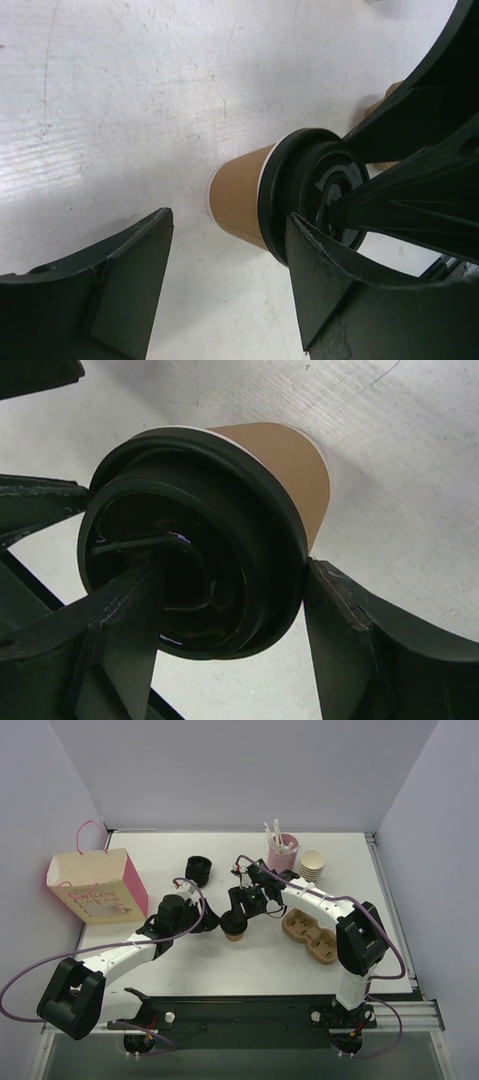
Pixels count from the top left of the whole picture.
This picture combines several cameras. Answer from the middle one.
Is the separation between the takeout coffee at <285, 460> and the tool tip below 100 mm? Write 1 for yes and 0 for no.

1

